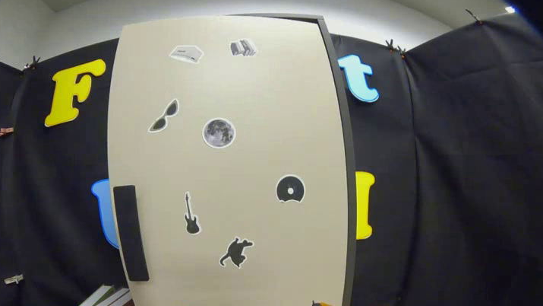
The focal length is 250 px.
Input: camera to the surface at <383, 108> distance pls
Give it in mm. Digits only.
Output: 1223
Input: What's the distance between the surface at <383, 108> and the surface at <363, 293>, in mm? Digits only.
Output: 1111
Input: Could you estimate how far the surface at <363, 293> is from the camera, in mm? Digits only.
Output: 1036
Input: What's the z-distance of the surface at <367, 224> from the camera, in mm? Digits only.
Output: 1102
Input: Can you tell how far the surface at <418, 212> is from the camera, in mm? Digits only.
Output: 1125
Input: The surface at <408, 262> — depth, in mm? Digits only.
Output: 1097
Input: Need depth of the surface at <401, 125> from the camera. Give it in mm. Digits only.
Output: 1221
